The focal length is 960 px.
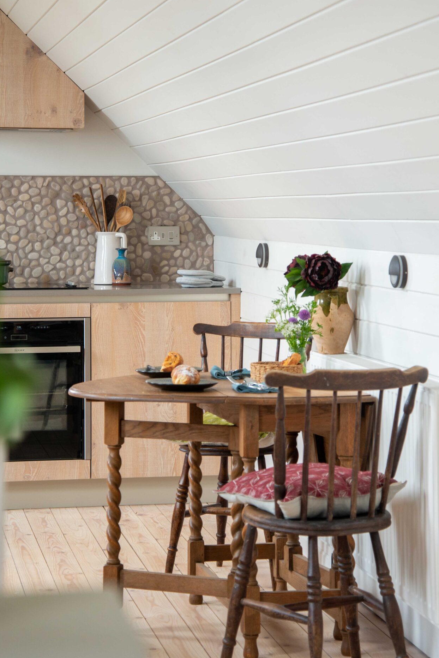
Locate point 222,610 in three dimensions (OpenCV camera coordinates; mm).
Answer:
(10, 1016, 3558)

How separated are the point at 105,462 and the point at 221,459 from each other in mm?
1196

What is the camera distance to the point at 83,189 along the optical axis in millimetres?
5315

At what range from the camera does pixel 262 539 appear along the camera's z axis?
14.3 ft

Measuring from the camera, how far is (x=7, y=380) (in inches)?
18.8

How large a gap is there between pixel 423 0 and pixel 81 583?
8.11 feet

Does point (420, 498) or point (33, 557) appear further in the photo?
point (33, 557)

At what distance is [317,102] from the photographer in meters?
2.88

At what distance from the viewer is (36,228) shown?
525 cm

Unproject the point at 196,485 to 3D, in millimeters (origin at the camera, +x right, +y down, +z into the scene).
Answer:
(-86, 577, 3594)

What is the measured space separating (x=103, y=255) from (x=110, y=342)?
0.57 meters

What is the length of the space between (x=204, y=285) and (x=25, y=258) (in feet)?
3.34

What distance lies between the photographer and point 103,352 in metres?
4.80

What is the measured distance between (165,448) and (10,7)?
7.58 ft

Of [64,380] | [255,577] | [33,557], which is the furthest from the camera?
[64,380]

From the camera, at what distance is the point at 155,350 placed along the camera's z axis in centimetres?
490

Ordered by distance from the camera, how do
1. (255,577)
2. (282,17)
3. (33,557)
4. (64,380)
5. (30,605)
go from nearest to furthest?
1. (30,605)
2. (282,17)
3. (255,577)
4. (33,557)
5. (64,380)

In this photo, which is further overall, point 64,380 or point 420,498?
point 64,380

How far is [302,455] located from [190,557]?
2.30ft

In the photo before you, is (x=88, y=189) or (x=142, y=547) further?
(x=88, y=189)

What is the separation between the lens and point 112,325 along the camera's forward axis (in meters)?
4.81

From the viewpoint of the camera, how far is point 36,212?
5.24 m

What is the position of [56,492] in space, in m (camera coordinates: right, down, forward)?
(-0.82, 0.82, 4.89)
